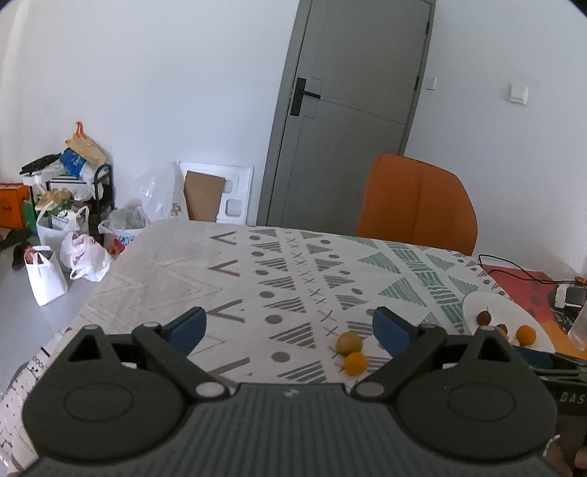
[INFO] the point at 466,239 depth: 785 millimetres
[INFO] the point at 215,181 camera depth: 1565 millimetres
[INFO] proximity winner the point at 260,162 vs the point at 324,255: the point at 324,255
